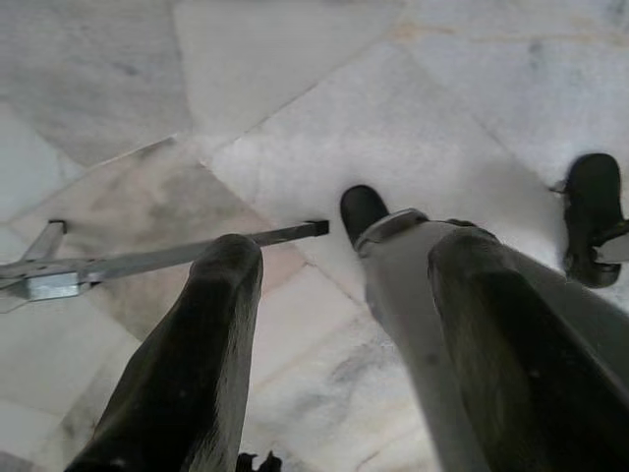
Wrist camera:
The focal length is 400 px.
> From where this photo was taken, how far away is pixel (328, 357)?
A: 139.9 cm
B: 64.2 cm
B
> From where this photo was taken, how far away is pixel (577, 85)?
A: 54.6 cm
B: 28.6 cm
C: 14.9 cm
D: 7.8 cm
A
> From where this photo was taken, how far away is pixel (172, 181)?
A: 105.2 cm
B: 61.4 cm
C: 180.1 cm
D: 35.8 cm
B
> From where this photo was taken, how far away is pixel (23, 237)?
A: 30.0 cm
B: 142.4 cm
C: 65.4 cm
C
